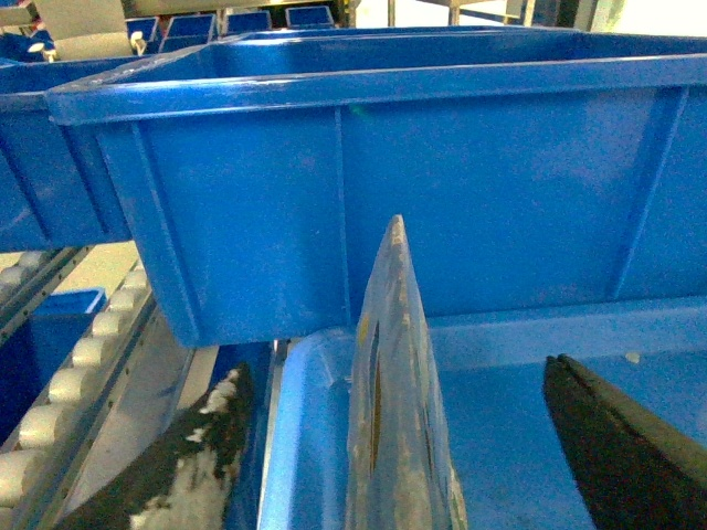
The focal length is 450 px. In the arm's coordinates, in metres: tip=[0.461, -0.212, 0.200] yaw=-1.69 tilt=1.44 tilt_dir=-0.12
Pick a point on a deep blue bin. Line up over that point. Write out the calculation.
Deep blue bin: pixel (538, 160)
Spot straight below the gripper: (402, 373)
Offset right in the image: about 0.093 m
Offset up in the image: about 0.171 m
Image right, in the arm's axes = (cos(yaw), sin(yaw)) = (cos(-1.69), sin(-1.69)) = (-0.119, -0.993)
Image up, in the arm's axes = (-sin(yaw), cos(yaw)) = (0.993, -0.119)
Move = offset right * image right + offset up * image up = 0.093 * (-0.119, -0.993) + 0.171 * (0.993, -0.119) = (0.159, -0.113) m
Target = tip + move = (0.461, -0.212) + (0.159, -0.113) = (0.620, -0.325) m
Distance to move = sqrt(0.159^2 + (-0.113)^2) = 0.195 m
Lined up before the move (within 0.02 m)? 0.195 >= 0.02, so no
